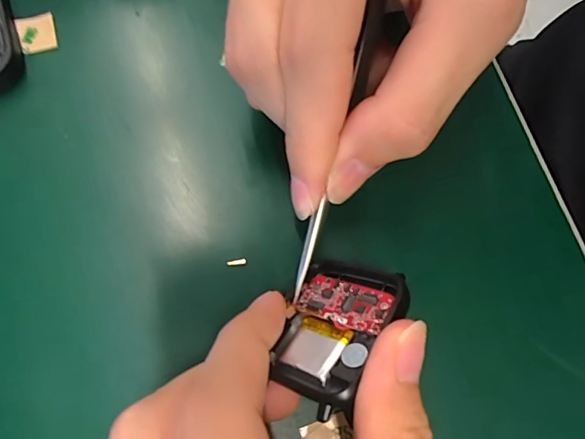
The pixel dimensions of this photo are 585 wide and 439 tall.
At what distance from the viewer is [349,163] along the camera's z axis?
132mm

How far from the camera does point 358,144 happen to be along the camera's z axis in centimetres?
12.7

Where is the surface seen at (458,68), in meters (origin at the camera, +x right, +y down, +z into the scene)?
(0.044, -0.041, 0.122)

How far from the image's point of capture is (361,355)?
117 mm

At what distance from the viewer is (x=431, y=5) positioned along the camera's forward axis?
121 millimetres

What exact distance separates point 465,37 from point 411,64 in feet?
0.049

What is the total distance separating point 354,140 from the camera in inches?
4.97

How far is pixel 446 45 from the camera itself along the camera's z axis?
0.119m

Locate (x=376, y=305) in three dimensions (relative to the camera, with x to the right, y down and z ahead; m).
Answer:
(0.024, 0.025, 0.129)

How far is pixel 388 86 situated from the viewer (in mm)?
125

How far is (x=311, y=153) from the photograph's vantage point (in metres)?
0.126

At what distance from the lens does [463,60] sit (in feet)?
0.399

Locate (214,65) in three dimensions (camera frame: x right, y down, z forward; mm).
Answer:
(-42, -84, 236)
